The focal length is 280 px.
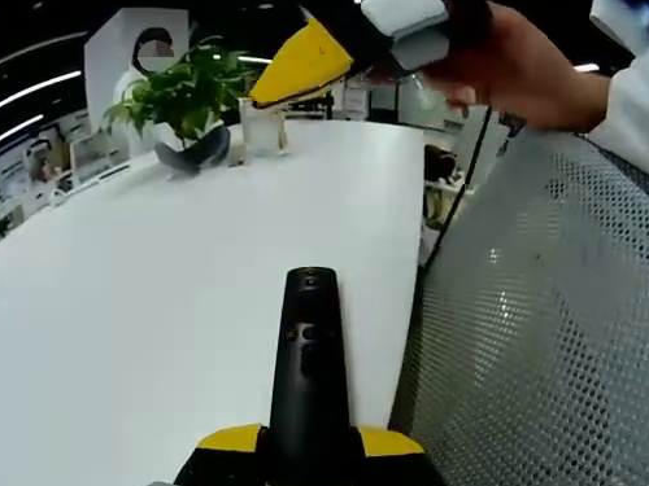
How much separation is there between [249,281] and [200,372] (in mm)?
91

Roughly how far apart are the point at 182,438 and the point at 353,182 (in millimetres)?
414

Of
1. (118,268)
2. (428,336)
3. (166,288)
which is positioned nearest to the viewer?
(428,336)

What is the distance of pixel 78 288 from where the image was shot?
20.8cm

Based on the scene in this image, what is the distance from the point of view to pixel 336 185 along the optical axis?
1.382 ft

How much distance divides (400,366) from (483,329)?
55 millimetres

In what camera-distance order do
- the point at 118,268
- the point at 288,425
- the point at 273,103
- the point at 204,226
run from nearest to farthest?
1. the point at 288,425
2. the point at 273,103
3. the point at 118,268
4. the point at 204,226

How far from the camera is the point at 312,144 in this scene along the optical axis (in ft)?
2.401

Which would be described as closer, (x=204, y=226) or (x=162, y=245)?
(x=162, y=245)

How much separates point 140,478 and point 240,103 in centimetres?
62.6

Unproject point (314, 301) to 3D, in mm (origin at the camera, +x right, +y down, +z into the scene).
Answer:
(-6, 34, 156)

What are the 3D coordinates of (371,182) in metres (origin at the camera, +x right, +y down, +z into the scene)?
(0.079, -0.103, 0.447)

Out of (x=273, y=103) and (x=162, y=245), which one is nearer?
(x=273, y=103)

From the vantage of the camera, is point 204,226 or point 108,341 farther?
point 204,226

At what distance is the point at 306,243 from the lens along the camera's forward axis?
0.272 m

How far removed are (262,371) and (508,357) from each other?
0.136 m

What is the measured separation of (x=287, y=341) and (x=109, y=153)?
9.663 feet

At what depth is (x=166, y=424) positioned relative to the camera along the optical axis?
0.356 feet

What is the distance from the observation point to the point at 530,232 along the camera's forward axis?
125 mm

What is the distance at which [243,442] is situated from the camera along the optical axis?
74mm

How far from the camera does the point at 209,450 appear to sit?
66 mm

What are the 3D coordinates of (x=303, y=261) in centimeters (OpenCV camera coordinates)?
(-1.9, 1.6, 24.5)

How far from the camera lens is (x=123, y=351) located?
0.148m
